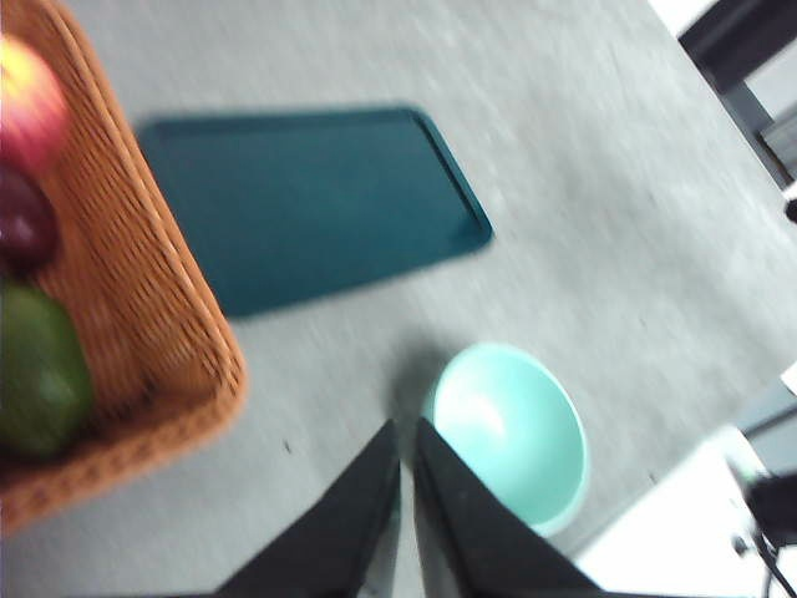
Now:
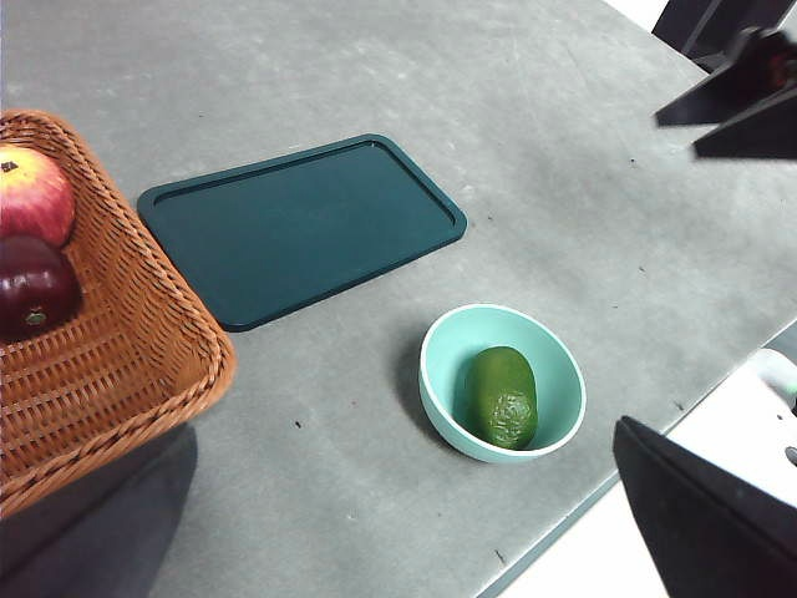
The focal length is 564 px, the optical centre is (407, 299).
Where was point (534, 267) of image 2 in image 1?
[547, 300]
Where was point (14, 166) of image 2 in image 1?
[3, 68]
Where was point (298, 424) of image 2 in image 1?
[288, 447]
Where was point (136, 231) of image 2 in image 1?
[146, 189]
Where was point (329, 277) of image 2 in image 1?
[343, 272]
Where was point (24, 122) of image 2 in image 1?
[18, 1]
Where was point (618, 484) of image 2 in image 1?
[588, 554]
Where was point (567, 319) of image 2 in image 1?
[568, 366]
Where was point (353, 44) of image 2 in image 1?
out of view
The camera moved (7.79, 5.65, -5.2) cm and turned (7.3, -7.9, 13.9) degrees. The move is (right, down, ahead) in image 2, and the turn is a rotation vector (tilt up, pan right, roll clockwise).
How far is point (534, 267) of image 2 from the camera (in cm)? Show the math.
Same point in image 1: (547, 300)
Lens distortion: small
Without the rotation = (547, 300) rotated by (-7.3, 7.9, -13.9) degrees = (638, 328)
Disparity in x = 638 - 534 = 104 px
Pixels from centre = 638 - 407 = 231 px
Depth = (focal length * move right - pixels from centre * move ahead) / disparity = (564 * 7.79 - 231 * (-5.2)) / 104 = (4393.56 - (-1201.2)) / 104 = 5594.76 / 104 = 53.8 cm
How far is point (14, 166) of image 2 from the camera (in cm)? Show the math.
Same point in image 1: (3, 68)
Lens distortion: small
Without the rotation = (3, 68) rotated by (-7.3, 7.9, -13.9) degrees = (91, 245)
Disparity in y = 245 - 166 = 79 px
Pixels from centre = 245 - 299 = -54 px
Depth = (focal length * move down - pixels from centre * move ahead) / disparity = (564 * 5.65 - (-54) * (-5.2)) / 79 = (3186.6 - 280.8) / 79 = 2905.8 / 79 = 36.8 cm
